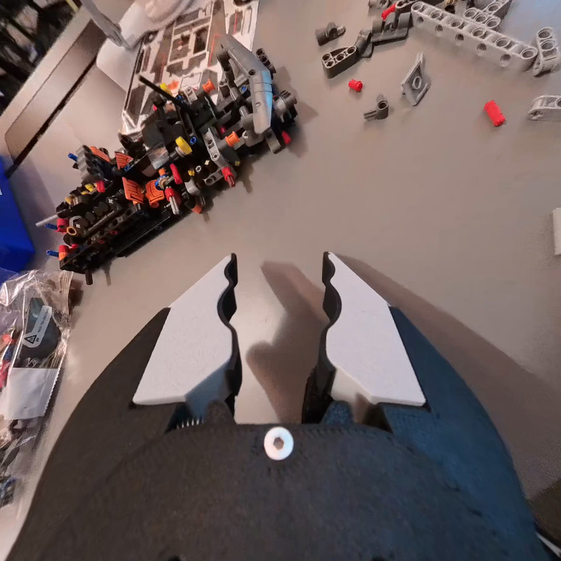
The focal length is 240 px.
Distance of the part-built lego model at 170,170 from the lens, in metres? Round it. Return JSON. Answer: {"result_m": 0.19}
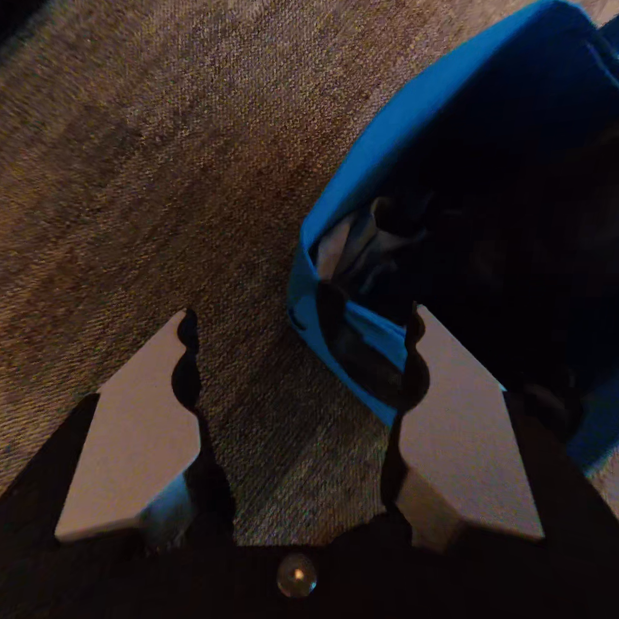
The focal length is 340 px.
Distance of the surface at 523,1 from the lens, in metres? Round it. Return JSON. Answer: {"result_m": 0.72}
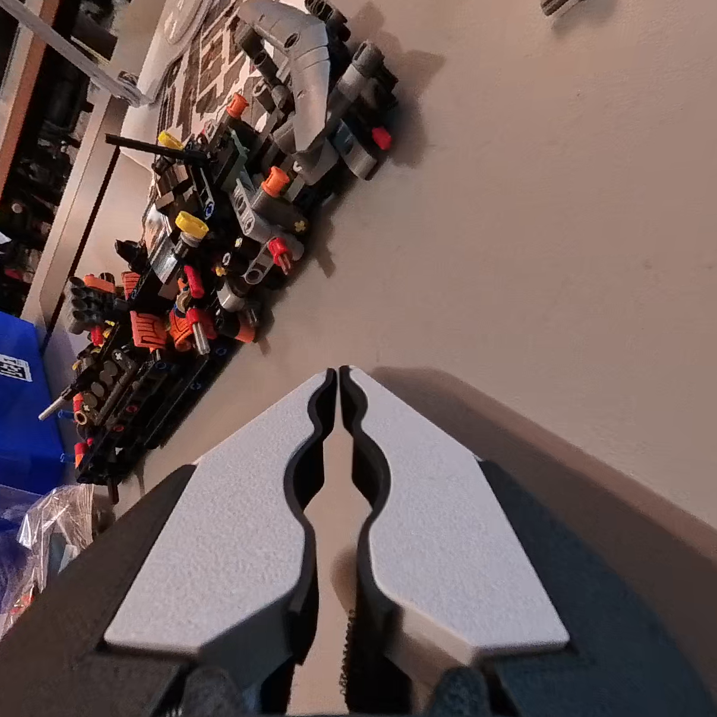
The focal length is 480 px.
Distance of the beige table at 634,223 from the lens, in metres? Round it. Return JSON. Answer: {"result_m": 0.11}
